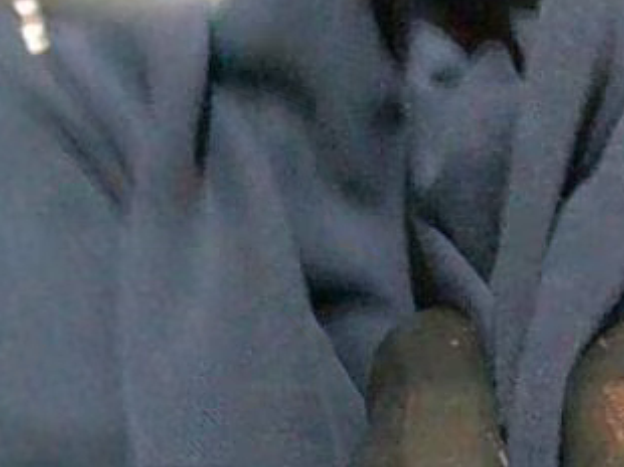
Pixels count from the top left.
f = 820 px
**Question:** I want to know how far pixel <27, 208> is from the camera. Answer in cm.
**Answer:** around 13.9 cm

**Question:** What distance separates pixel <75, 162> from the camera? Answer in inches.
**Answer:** around 5.6 in

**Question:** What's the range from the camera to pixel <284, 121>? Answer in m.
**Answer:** around 0.136 m

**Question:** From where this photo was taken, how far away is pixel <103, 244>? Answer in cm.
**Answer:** around 13.3 cm

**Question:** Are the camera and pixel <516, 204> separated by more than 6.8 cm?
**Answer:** yep

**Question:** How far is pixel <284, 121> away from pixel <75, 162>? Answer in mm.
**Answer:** around 35 mm

